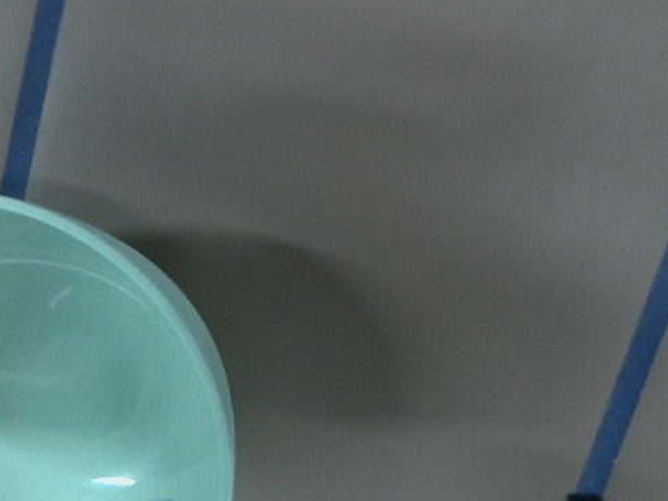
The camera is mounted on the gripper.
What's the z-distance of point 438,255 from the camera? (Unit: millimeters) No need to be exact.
The range from the camera to point 438,255 is 214 millimetres.
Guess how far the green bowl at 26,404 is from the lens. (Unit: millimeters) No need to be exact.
The depth of the green bowl at 26,404 is 223 millimetres.
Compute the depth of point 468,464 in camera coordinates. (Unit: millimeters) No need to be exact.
The camera is separated from point 468,464 by 222 millimetres.
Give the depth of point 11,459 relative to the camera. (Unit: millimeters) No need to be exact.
The picture puts point 11,459 at a depth of 223 millimetres.
